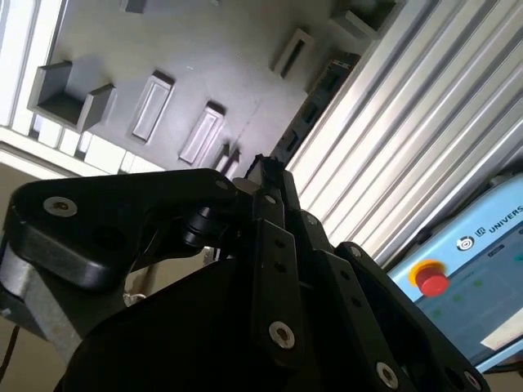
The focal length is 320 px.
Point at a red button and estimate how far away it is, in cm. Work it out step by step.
Pixel: (433, 282)
Opposite edges: (420, 270), (442, 292)
Size in the image = √((442 − 420)² + (292 − 270)²) = 31 px
True size ≈ 3.0 cm
Distance from the camera = focal length × true size ÷ size in the image = 320 × 3.0 ÷ 31 = 31.0 cm
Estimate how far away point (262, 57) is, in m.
0.253
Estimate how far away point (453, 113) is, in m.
0.291
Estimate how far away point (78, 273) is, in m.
0.065
